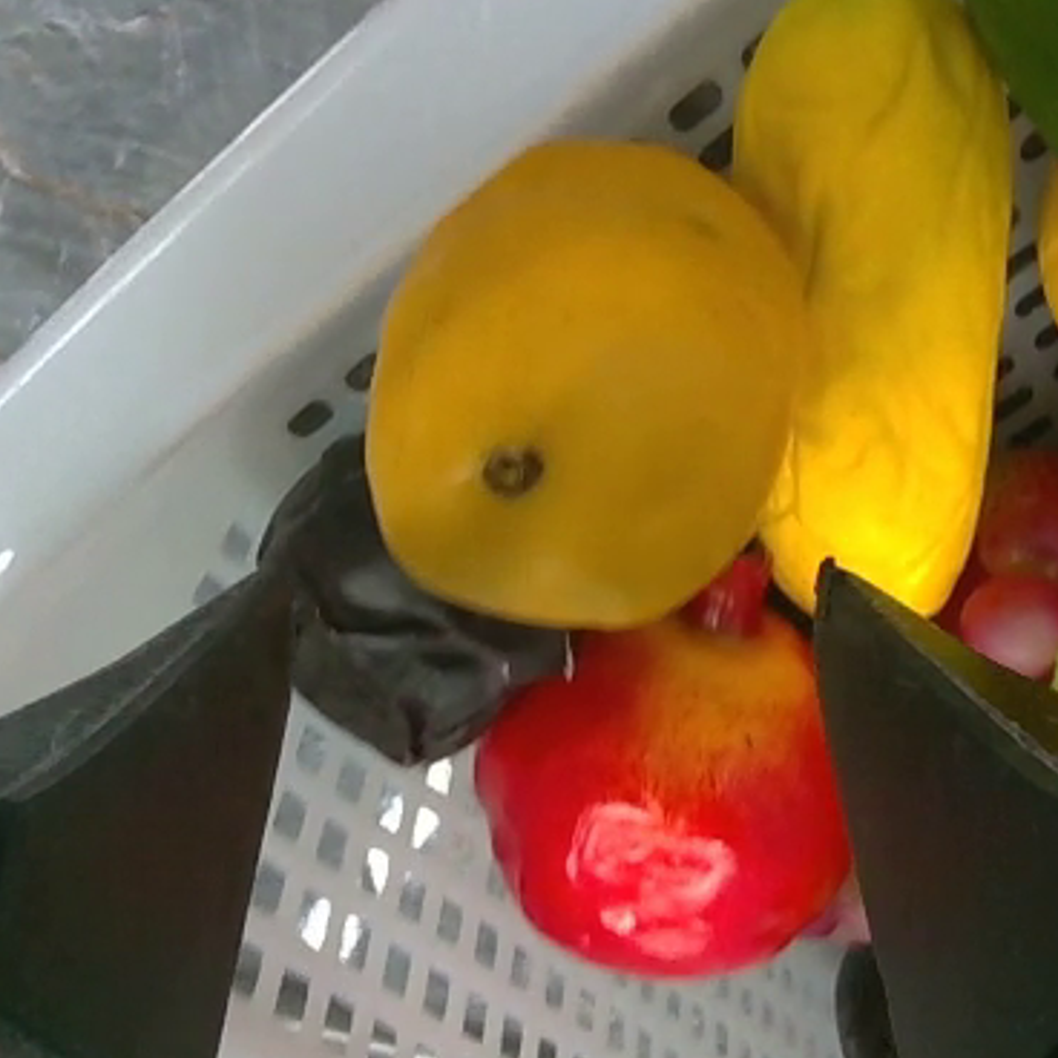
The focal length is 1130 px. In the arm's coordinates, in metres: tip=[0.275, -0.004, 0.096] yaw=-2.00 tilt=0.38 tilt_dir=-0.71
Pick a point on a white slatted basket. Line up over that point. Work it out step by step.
White slatted basket: pixel (602, 7)
Spot straight below the gripper: (552, 605)
Offset right in the picture ~ 0.004 m
Offset up in the picture ~ 0.076 m
Picture right, in the arm's axes = (cos(yaw), sin(yaw)) = (cos(-2.00), sin(-2.00)) = (-0.416, -0.909)
Picture up, in the arm's axes = (-sin(yaw), cos(yaw)) = (0.909, -0.416)
Move = offset right * picture right + offset up * picture up = 0.004 * (-0.416, -0.909) + 0.076 * (0.909, -0.416) = (0.067, -0.035) m
New position = tip + move = (0.275, -0.004) + (0.067, -0.035) = (0.342, -0.039) m
Length of the move = sqrt(0.067**2 + (-0.035)**2) = 0.076 m
Already lined up (within 0.02 m)? 0.076 >= 0.02, so no
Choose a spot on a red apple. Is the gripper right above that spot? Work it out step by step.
Red apple: pixel (659, 792)
Spot straight below the gripper: (552, 605)
Offset right in the picture ~ 0.020 m
Offset up in the picture ~ -0.055 m
Picture right, in the arm's axes = (cos(yaw), sin(yaw)) = (cos(-2.00), sin(-2.00)) = (-0.416, -0.909)
Picture up, in the arm's axes = (-sin(yaw), cos(yaw)) = (0.909, -0.416)
Move = offset right * picture right + offset up * picture up = 0.020 * (-0.416, -0.909) + (-0.055) * (0.909, -0.416) = (-0.058, 0.005) m
New position = tip + move = (0.275, -0.004) + (-0.058, 0.005) = (0.217, 0.001) m
Length of the move = sqrt((-0.058)**2 + 0.005**2) = 0.058 m
Lined up (within 0.02 m)? 0.058 >= 0.02, so no
